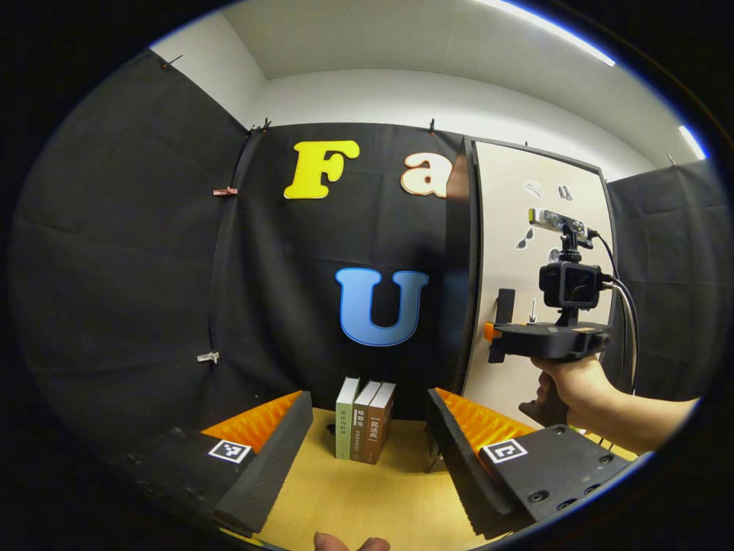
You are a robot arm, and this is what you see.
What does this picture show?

A fisheye view past two black-and-orange gripper jaws shows a few upright books on a table, large colourful letters on a black curtain, and a hand holding a camera-mounted device on the right.

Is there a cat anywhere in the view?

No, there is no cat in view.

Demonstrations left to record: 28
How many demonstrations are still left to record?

28 demonstrations

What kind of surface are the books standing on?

They are standing on a light wood-coloured tabletop.

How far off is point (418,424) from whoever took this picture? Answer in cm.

78.3cm

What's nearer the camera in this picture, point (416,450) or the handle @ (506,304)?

the handle @ (506,304)

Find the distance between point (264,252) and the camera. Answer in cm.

83.4cm

